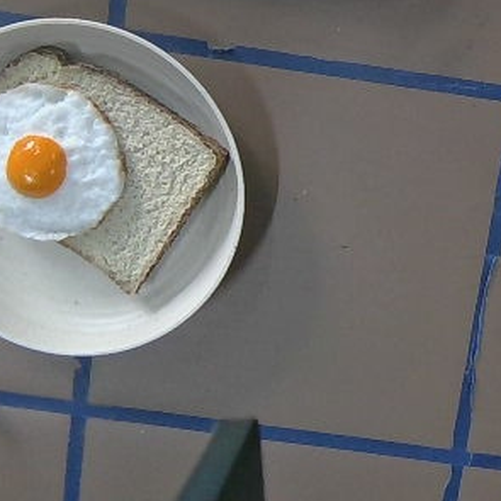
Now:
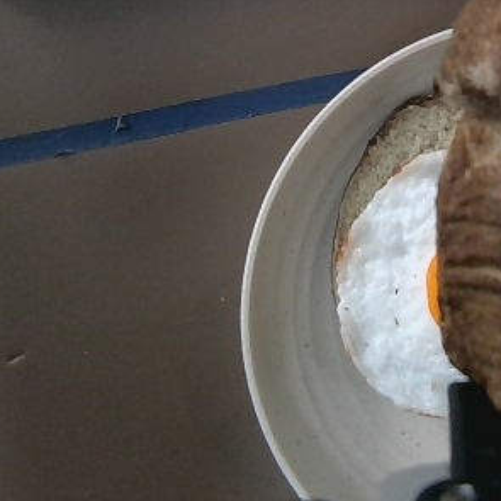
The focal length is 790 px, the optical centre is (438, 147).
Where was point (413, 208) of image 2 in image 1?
[16, 110]
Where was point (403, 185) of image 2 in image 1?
[15, 96]
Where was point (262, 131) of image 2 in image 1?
out of view
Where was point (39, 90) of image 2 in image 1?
out of view
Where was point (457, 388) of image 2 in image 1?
on the gripper
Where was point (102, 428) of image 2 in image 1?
out of view
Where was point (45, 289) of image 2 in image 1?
out of view
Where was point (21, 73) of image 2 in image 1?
out of view
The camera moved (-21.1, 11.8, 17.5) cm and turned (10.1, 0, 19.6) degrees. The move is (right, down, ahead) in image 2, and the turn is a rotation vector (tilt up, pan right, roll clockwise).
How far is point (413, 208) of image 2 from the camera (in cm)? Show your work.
Match in image 1: (16, 110)
Lens distortion: small
Corrected for the turn = (16, 110) rotated by (-10.1, 0, -19.6) degrees = (42, 395)
Parallax in x = 42 − 413 = -371 px
Pixels from centre = 42 − 438 = -396 px
Depth = (focal length × move right − pixels from centre × move ahead) / parallax = (790 × (-21.1) − (-396) × 17.5) / (-371) = (-16669 − (-6930)) / (-371) = -9739 / (-371) = 26.3 cm
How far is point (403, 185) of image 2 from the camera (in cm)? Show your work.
Match in image 1: (15, 96)
Lens distortion: small
Corrected for the turn = (15, 96) rotated by (-10.1, 0, -19.6) degrees = (38, 381)
Parallax in x = 38 − 403 = -365 px
Pixels from centre = 38 − 438 = -400 px
Depth = (focal length × move right − pixels from centre × move ahead) / parallax = (790 × (-21.1) − (-400) × 17.5) / (-365) = (-16669 − (-7000)) / (-365) = -9669 / (-365) = 26.5 cm
